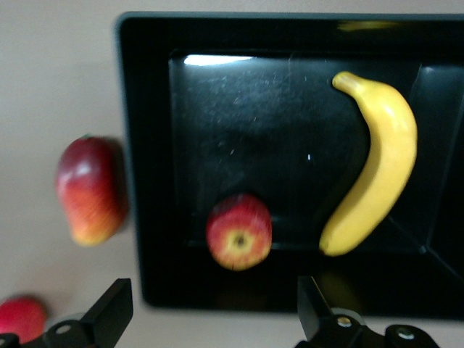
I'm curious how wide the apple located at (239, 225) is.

6.3 centimetres

